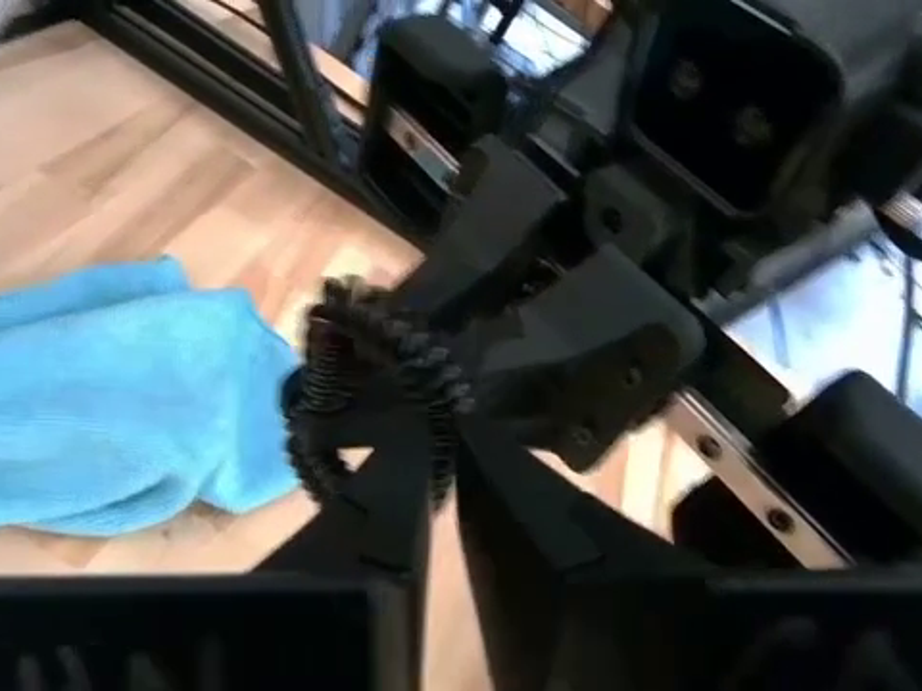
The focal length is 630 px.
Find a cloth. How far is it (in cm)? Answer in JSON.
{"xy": [58, 405], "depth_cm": 25.4}
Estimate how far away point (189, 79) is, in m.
0.48
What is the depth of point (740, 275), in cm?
14.4
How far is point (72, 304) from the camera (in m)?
0.30
